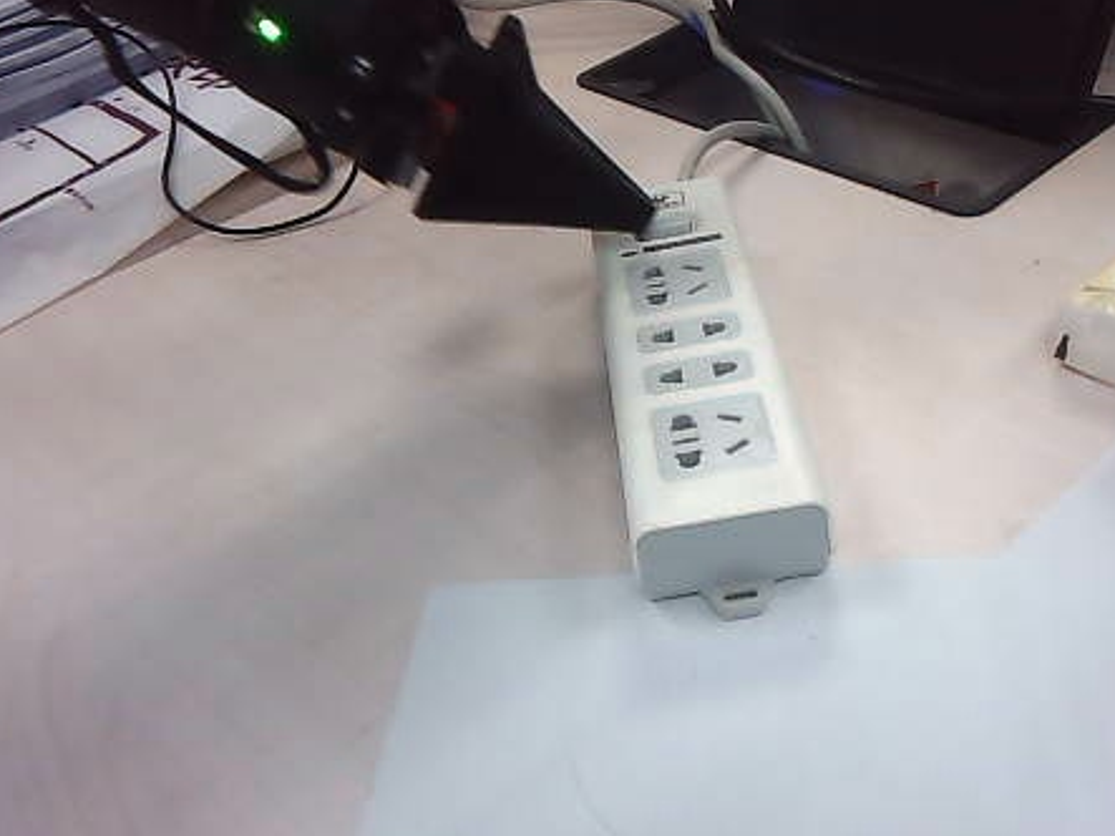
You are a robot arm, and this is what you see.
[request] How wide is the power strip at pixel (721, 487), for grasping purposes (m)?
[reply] 0.053m
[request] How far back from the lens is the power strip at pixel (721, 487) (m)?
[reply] 0.321m
